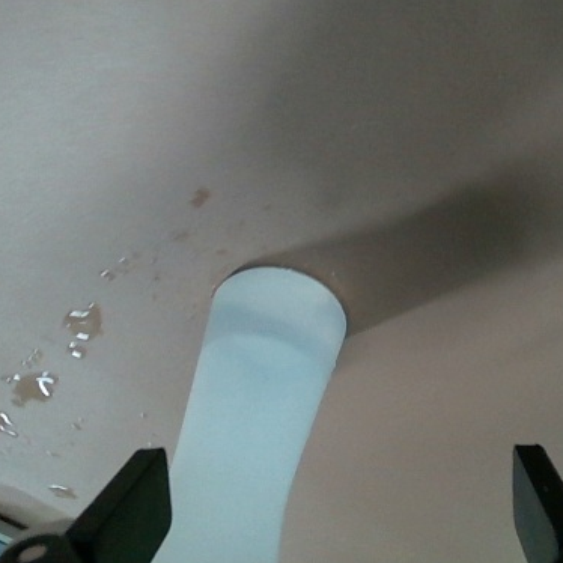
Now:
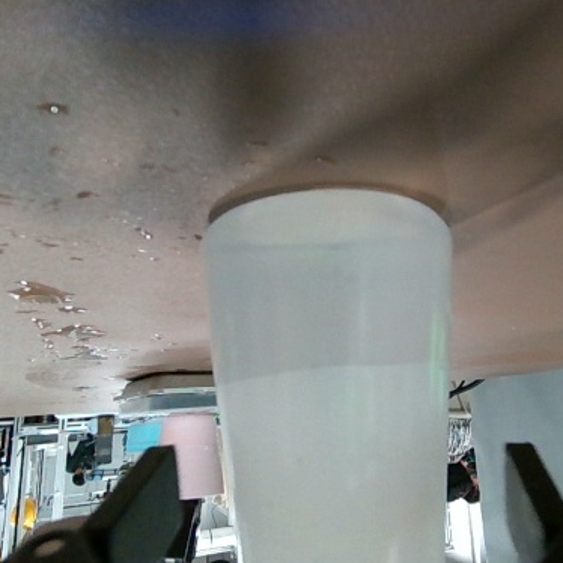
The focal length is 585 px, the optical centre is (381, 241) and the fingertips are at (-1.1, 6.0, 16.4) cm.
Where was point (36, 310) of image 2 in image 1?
[54, 341]
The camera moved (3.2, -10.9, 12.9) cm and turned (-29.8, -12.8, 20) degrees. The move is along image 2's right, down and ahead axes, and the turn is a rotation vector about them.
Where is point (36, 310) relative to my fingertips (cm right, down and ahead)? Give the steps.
In image 1: (54, 341)
Lens distortion: small
With the camera's turn undone = (54, 341) rotated by (29.8, 12.8, -20) degrees = (204, 116)
Parallax in y = 116 - 310 = -194 px
Pixels from centre = 116 - 241 = -125 px
Depth = (focal length · move down - pixels from centre · move ahead) / parallax = (585 · (-10.9) - (-125) · 12.9) / (-194) = (-6376.5 - (-1612.5)) / (-194) = -4764 / (-194) = 24.6 cm
Right of the camera ≈ -14.7 cm
Down from the camera ≈ 2.9 cm
Offset = (right, down, depth) - fingertips = (-14.7, 2.9, 24.6) - (-1.1, 6.0, 16.4) = (-13.6, -3.1, 8.2) cm
Between the fingers? no
